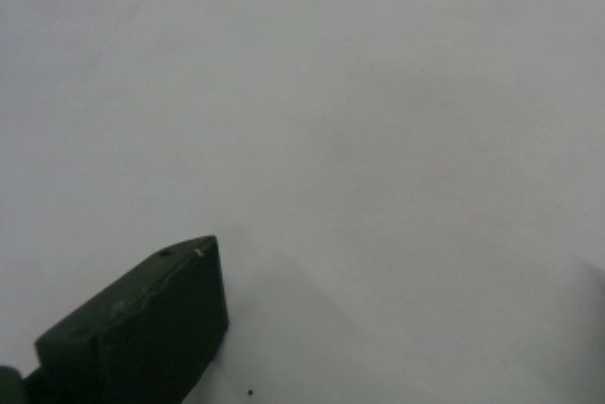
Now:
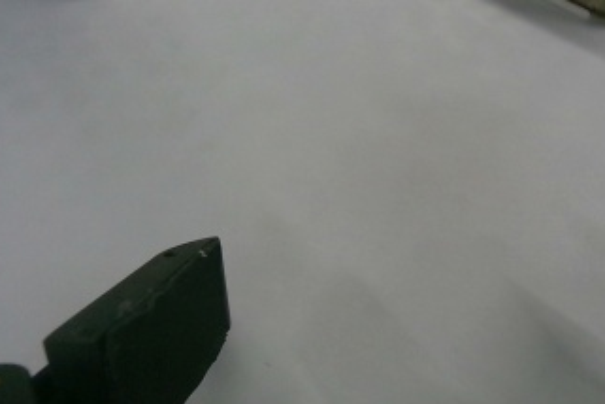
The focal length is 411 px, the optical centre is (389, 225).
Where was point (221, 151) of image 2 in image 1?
[130, 96]
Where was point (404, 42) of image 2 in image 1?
out of view
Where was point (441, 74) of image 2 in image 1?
[383, 0]
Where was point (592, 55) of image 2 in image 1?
out of view
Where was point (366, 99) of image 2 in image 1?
[298, 30]
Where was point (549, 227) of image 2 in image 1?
[506, 155]
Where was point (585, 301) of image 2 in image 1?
[548, 232]
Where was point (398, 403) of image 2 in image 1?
[335, 359]
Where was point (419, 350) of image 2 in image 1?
[359, 299]
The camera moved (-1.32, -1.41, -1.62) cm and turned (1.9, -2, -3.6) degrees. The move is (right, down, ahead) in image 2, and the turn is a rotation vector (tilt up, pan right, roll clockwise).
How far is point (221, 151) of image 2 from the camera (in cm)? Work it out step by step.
Match in image 1: (130, 96)
Lens distortion: small
Without the rotation = (130, 96) rotated by (-1.9, 2, 3.6) degrees = (160, 98)
Shift in x = 160 − 221 = -61 px
Pixels from centre = 160 − 389 = -229 px
Depth = (focal length × move right − pixels from centre × move ahead) / shift = (411 × (-1.32) − (-229) × (-1.62)) / (-61) = (-542.52 − 370.98) / (-61) = -913.5 / (-61) = 15.0 cm
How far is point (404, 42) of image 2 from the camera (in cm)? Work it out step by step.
Match in image 1: out of view, so can't triangulate
Depth ≈ 17.2 cm
